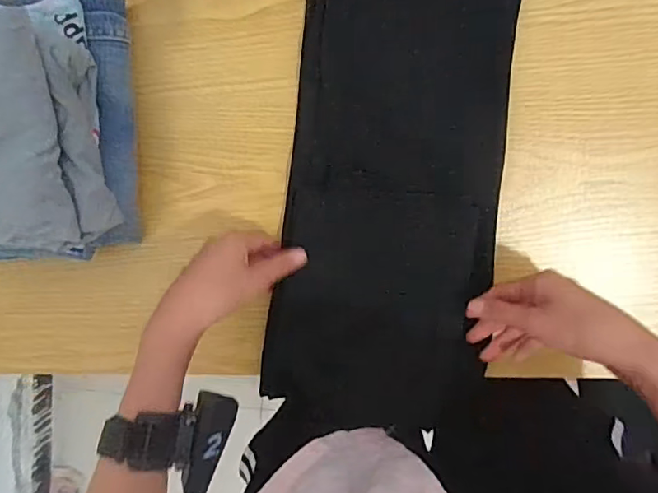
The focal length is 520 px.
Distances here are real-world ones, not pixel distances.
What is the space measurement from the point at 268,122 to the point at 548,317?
0.290m

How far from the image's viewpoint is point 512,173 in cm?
47.2

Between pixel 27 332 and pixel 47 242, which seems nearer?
pixel 47 242

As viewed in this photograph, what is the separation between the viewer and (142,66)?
47.0 centimetres

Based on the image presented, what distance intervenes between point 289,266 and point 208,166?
0.139 meters

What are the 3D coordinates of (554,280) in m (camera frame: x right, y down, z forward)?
(0.171, 0.024, 0.414)

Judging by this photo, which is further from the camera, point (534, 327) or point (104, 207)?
point (104, 207)

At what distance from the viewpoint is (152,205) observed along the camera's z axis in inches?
19.76

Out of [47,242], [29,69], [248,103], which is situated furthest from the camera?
[248,103]

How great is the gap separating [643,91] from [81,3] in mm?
491

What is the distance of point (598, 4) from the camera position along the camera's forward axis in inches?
17.72

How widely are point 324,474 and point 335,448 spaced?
0.105 ft

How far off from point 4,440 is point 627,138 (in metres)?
1.399

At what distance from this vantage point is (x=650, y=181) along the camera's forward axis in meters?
0.467

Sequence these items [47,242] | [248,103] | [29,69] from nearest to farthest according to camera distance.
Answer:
1. [29,69]
2. [47,242]
3. [248,103]

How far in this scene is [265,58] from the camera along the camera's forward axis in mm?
472

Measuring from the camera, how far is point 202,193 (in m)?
0.506

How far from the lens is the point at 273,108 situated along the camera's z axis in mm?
482

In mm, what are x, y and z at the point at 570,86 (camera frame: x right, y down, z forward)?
(211, -142, 466)

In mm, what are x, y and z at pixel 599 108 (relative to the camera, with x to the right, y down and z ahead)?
(235, -123, 467)

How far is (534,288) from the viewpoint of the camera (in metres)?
0.417

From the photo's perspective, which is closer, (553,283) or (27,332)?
(553,283)

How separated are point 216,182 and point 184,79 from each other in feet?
0.335
